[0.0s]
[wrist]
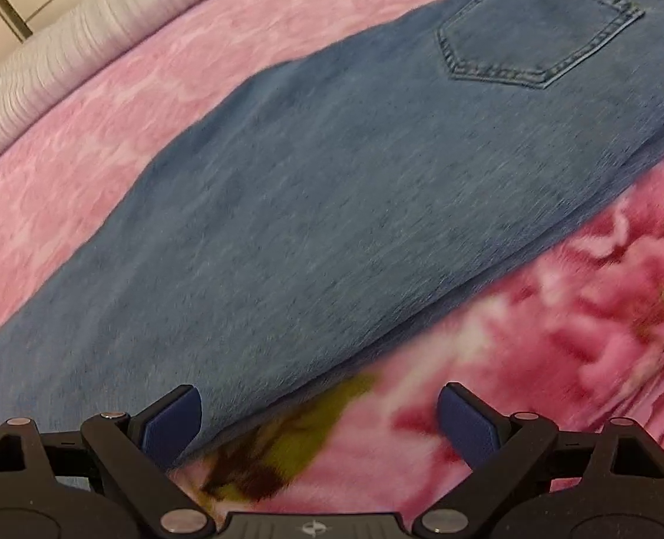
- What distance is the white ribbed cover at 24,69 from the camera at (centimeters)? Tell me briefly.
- 73.4 cm, roughly.
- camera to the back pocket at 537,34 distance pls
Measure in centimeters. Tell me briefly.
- The depth is 22.0 cm.
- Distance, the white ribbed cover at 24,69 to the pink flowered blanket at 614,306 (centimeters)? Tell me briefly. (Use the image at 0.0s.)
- Roughly 109.4 cm.
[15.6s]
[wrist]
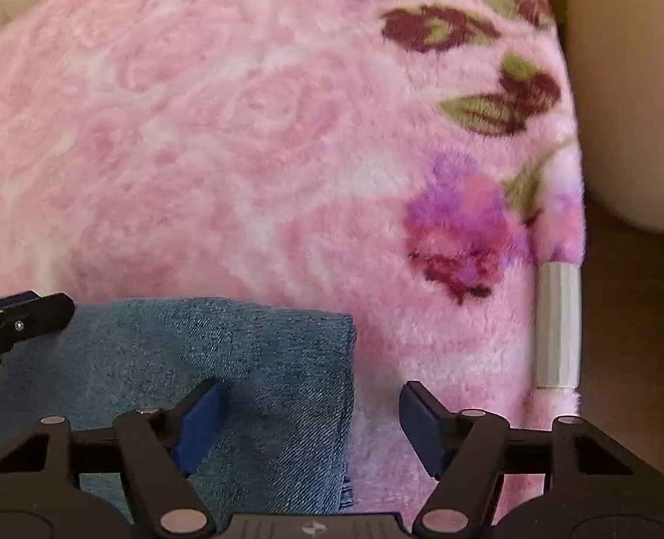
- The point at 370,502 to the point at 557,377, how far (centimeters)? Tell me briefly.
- Around 8.4 cm.
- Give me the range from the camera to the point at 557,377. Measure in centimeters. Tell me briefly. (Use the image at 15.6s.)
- I'd say 14.7 cm.
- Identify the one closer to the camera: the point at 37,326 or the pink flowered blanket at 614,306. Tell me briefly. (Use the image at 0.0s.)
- The pink flowered blanket at 614,306, it seems.
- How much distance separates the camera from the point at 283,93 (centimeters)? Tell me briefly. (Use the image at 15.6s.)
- Maybe 22.2 cm.
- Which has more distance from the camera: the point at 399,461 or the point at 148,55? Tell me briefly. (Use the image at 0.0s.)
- That would be the point at 148,55.
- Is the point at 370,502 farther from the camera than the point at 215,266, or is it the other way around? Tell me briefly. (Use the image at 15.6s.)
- the point at 215,266
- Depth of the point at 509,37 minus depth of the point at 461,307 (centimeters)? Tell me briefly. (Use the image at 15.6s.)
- 2.8 cm, approximately.
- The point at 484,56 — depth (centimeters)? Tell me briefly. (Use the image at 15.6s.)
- It's roughly 19.0 cm from the lens.
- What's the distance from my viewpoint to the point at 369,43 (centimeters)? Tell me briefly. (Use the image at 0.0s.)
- Depth: 29.2 cm.
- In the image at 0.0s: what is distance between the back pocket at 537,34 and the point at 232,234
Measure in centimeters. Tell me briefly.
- It comes to 21.9 cm.
